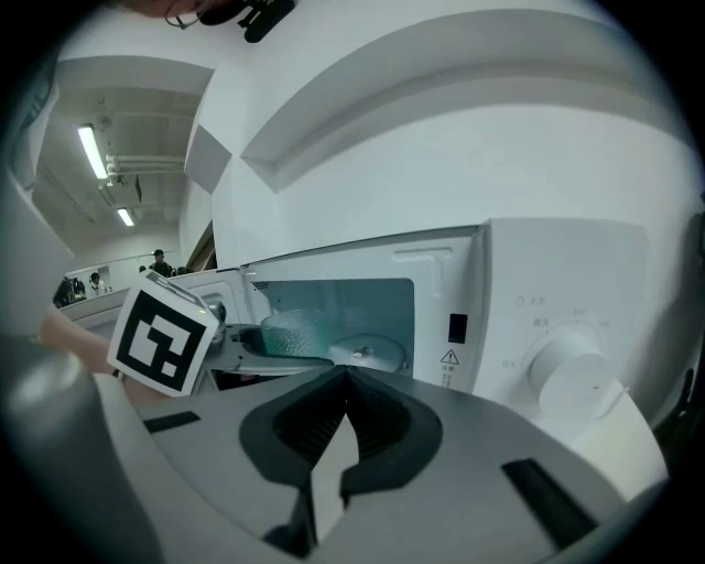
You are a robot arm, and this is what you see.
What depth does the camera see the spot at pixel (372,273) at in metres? 0.132 metres
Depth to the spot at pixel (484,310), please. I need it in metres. 0.072 metres
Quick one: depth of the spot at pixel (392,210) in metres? 0.394 metres
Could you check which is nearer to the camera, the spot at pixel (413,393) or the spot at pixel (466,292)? The spot at pixel (413,393)
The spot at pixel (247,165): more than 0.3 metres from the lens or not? Yes
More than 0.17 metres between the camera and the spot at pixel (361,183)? Yes
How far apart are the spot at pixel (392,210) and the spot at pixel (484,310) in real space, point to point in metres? 0.377 metres
